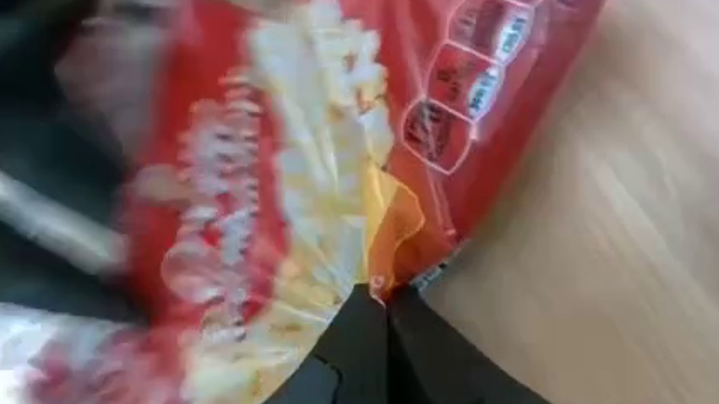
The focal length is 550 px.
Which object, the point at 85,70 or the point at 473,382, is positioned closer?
the point at 473,382

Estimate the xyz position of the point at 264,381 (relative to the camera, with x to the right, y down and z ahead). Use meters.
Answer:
(-0.023, 0.042, 0.126)

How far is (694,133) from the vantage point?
0.106 meters

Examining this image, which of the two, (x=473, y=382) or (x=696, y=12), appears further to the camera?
(x=696, y=12)

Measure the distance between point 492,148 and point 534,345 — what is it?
4.2 cm

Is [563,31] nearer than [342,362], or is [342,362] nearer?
[342,362]

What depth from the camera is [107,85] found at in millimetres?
148

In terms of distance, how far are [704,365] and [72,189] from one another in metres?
0.144

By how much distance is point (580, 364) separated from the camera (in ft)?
0.361

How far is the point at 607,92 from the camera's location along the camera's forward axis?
118mm

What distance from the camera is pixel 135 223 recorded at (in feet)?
0.459

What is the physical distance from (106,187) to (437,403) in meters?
0.114

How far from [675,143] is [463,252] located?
4.9cm

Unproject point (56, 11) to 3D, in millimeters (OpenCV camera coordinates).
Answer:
(-81, -51, 141)

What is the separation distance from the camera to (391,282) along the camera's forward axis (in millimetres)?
109

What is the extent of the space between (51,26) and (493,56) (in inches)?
4.45

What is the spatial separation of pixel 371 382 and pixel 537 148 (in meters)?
0.079

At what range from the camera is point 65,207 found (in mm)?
135

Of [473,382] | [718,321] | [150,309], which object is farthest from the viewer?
[150,309]

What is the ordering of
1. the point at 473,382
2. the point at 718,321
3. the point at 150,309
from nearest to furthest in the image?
the point at 473,382, the point at 718,321, the point at 150,309

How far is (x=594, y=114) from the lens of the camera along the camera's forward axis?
4.70 inches

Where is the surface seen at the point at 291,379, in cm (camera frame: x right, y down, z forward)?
(-0.9, 2.2, 6.6)

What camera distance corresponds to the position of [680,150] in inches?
4.22
